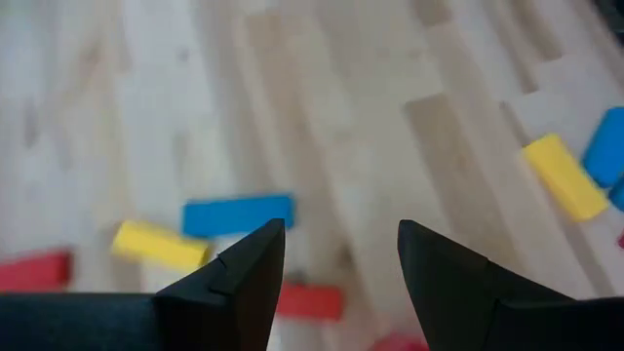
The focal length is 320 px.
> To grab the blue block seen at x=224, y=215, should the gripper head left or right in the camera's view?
Left.
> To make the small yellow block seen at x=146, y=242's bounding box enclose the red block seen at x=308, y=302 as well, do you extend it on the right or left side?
Right.
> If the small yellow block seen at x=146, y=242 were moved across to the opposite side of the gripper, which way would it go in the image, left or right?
Right.
